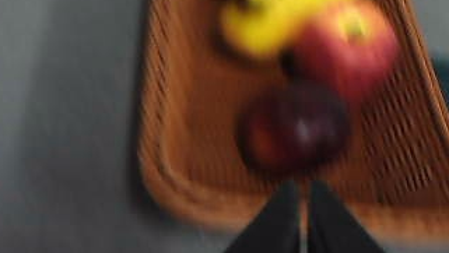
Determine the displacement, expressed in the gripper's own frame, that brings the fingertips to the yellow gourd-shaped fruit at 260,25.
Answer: left by 2.8 cm / down by 5.6 cm / forward by 27.3 cm
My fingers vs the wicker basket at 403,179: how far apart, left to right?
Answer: right by 6.3 cm
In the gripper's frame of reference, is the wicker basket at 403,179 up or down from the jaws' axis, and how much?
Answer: down by 15.2 cm
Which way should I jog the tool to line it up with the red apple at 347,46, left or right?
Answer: right
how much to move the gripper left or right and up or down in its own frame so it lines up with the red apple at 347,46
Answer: right by 2.7 cm / down by 7.2 cm
